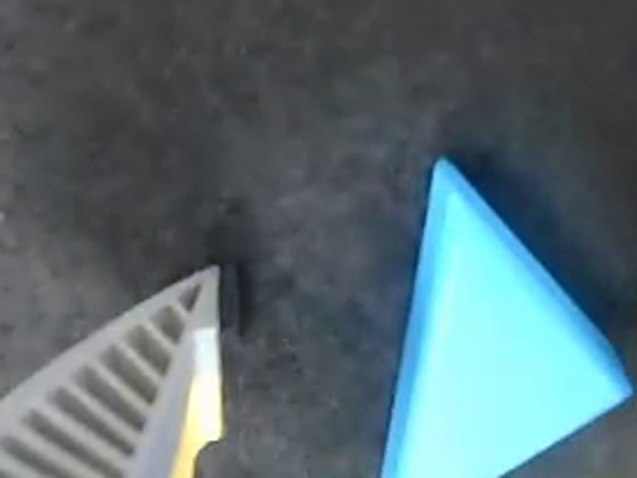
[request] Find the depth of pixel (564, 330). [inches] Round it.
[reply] about 5 inches
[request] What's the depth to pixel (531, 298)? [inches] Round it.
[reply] about 4 inches
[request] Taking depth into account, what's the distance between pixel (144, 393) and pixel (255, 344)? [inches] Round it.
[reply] about 1 inch
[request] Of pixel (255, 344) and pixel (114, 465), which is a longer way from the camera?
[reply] pixel (255, 344)
